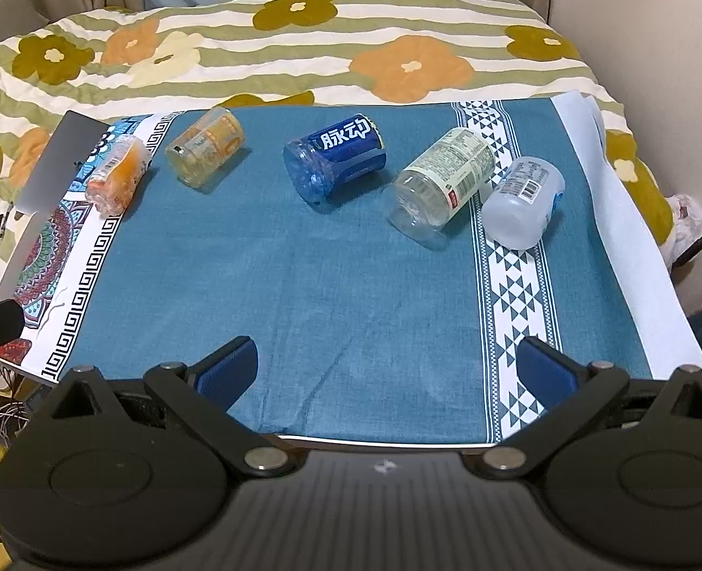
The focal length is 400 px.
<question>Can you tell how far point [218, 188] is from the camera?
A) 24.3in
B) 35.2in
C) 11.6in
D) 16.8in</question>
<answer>D</answer>
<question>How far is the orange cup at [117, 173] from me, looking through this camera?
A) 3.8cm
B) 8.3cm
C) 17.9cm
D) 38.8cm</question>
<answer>D</answer>
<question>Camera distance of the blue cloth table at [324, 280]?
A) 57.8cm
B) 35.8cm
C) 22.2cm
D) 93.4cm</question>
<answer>B</answer>
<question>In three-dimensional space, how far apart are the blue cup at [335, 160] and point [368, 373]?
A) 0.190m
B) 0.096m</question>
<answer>A</answer>
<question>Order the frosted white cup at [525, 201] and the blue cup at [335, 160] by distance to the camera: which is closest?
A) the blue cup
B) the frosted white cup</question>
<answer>B</answer>
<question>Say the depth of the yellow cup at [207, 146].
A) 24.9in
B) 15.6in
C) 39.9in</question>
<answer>B</answer>
